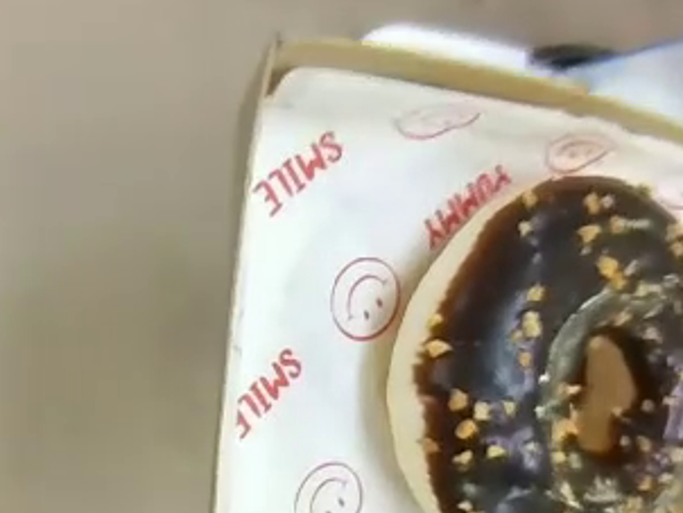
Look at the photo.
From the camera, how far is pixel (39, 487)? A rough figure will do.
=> The z-distance from the camera to pixel (39, 487) is 39 cm.
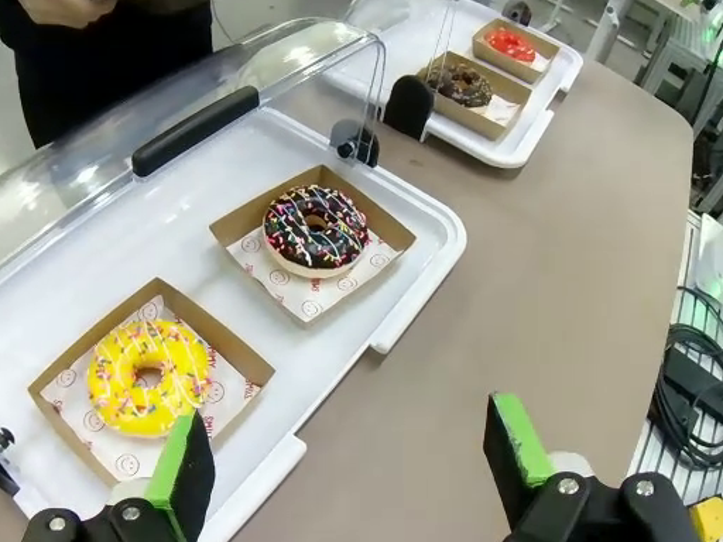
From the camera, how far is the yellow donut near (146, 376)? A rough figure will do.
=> The z-distance from the camera to the yellow donut near (146, 376) is 37 cm.
